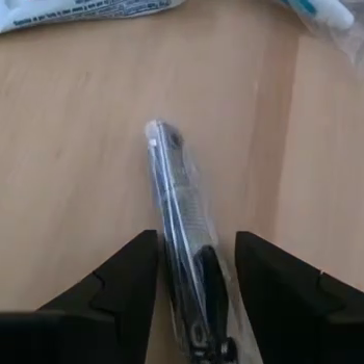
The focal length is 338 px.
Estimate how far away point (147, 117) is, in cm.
12.2
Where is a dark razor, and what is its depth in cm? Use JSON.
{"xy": [183, 234], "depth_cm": 10.3}
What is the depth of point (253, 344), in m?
0.10
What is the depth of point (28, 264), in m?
0.10
